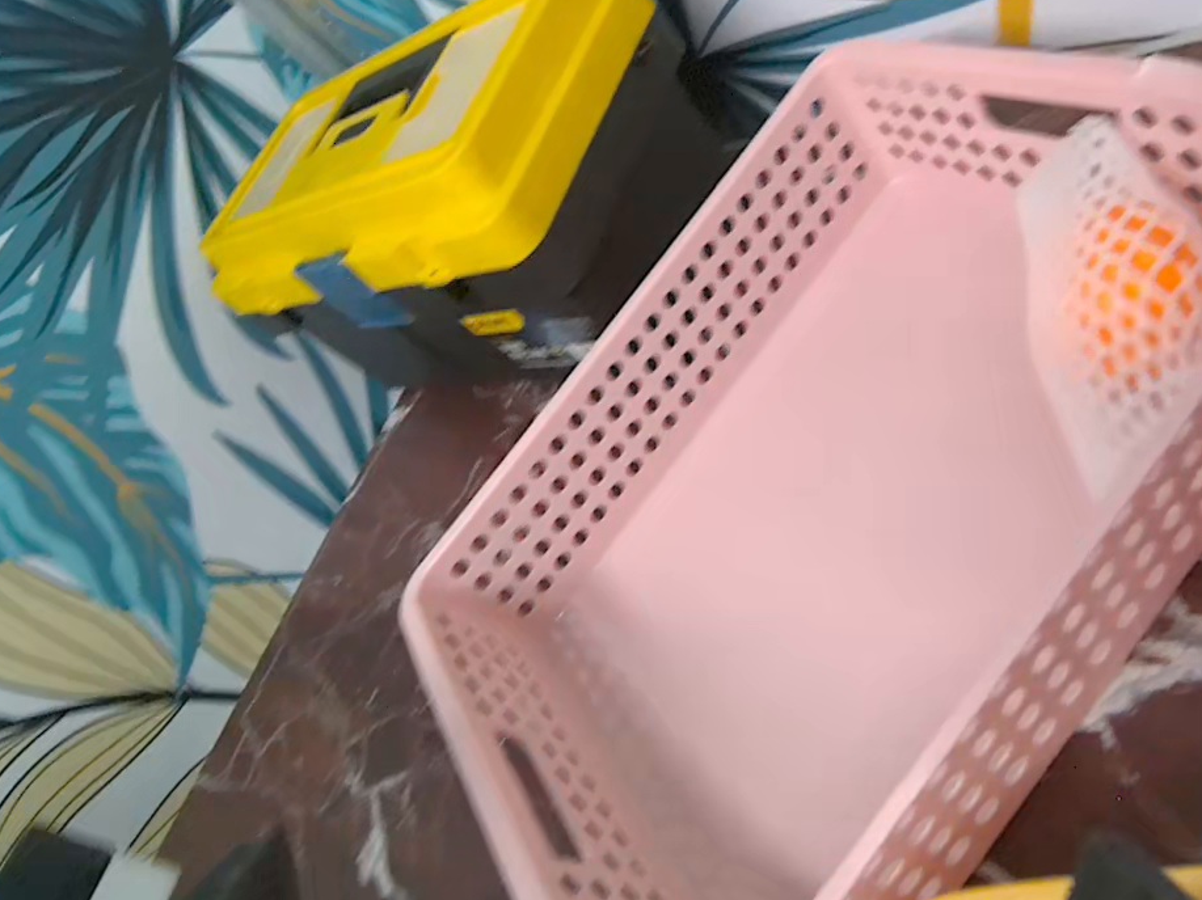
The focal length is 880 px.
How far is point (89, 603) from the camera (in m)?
0.63
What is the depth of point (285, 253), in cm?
55.5
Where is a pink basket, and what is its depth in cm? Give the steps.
Pixel: (779, 607)
Edge pixels: (612, 324), (1098, 697)
Size in the image = √((1098 − 612)² + (697 − 324)²) = 613 px
Real size ≈ 25.5 cm
Depth = focal length × real size ÷ size in the image = 880 × 25.5 ÷ 613 = 36.6 cm
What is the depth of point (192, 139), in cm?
68.3
